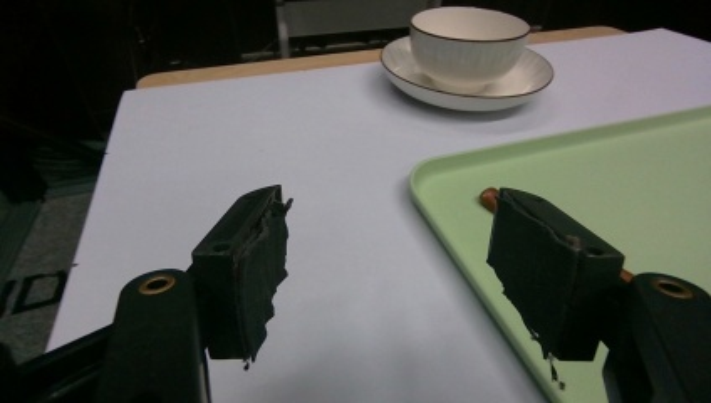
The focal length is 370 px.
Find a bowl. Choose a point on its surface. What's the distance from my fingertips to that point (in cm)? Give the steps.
Where the fingertips would meet: pixel (386, 226), depth ≈ 11.4 cm
Bowl: pixel (477, 54), depth ≈ 32.4 cm
Forward = object depth − fingertip depth = 32.4 − 11.4 = 21.0 cm
Right of the fingertips ≈ 9.9 cm
Down from the fingertips ≈ -13.9 cm
Distance = √(forward² + right² + down²) = √(21.0² + 9.9² + (-13.9)²) = 27.1 cm
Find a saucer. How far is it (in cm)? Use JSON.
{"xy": [534, 71], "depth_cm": 38.7}
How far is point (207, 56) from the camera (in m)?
1.686
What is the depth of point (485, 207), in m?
0.257
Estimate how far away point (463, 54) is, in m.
0.327
